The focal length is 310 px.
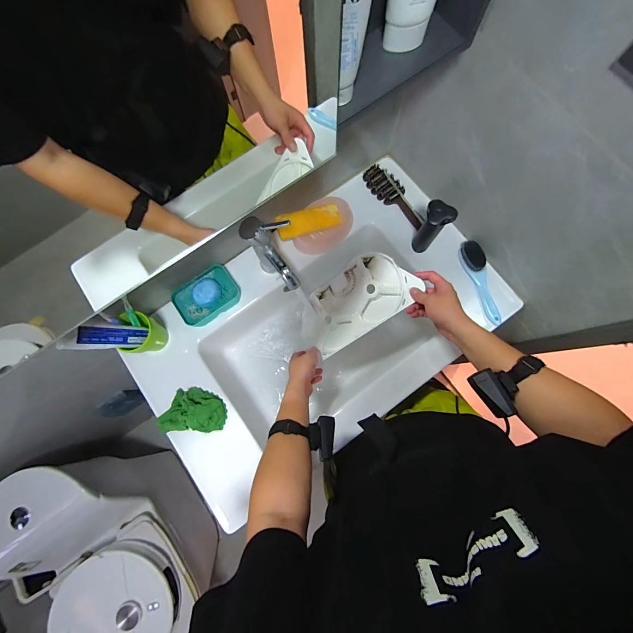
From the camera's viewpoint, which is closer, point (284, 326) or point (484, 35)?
point (484, 35)

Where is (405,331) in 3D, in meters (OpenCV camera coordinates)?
(0.234, 0.040, 0.828)

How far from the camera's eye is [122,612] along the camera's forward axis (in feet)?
2.710

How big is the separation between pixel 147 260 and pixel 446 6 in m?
0.718

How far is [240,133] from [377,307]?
58.1 centimetres

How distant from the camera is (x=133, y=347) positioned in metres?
0.611

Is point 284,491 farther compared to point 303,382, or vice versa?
point 303,382

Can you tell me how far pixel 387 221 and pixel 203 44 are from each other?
495 mm

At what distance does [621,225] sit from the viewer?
1.460 ft

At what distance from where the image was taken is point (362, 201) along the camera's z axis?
29.66 inches

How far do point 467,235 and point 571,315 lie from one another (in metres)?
0.257

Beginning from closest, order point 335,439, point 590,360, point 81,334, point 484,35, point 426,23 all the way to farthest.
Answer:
point 426,23 < point 484,35 < point 81,334 < point 335,439 < point 590,360

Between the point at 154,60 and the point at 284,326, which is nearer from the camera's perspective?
the point at 154,60

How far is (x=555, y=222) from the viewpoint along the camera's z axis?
523 mm

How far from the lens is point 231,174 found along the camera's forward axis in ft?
2.574

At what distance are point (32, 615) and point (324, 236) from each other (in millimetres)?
1750

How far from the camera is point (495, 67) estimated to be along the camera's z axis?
1.471 feet

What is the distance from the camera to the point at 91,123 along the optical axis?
55.3 cm

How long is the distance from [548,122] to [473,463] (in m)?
0.480

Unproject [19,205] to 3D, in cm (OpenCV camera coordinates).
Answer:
(-130.2, -48.5, 137.5)

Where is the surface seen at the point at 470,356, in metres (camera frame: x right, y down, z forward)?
(0.246, 0.063, 0.502)

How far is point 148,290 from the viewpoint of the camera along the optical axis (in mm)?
666

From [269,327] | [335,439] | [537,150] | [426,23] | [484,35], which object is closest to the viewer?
[426,23]
